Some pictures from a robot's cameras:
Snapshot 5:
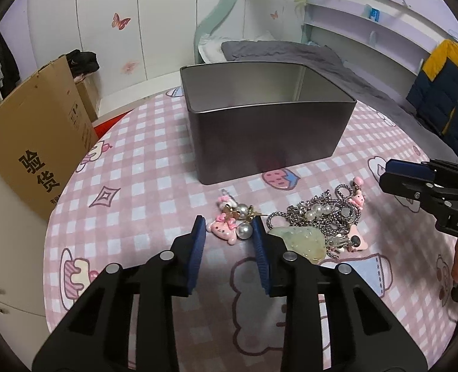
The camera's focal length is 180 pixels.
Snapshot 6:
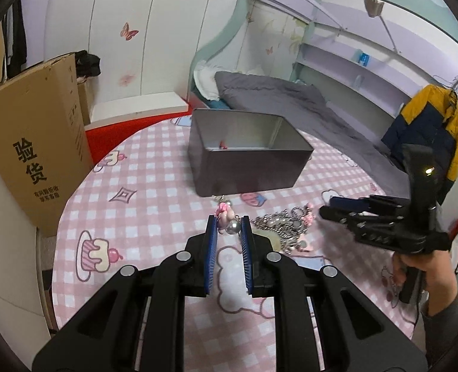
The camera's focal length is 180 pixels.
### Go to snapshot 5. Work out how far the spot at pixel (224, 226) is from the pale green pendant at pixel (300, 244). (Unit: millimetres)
Around 53 millimetres.

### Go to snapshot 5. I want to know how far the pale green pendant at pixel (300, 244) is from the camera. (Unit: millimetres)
Around 111 millimetres.

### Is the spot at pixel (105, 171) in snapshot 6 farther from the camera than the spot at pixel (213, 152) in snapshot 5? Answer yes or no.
Yes.

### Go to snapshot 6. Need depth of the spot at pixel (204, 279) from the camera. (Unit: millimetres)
Around 70 millimetres.

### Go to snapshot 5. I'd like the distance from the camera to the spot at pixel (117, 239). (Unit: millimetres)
Around 116 millimetres.

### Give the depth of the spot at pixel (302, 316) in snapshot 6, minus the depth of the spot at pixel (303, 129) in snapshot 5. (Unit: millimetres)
-82 millimetres.

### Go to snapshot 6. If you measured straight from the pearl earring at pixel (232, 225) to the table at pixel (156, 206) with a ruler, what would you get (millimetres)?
Around 105 millimetres.

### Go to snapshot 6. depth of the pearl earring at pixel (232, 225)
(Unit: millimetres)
Around 121 millimetres.

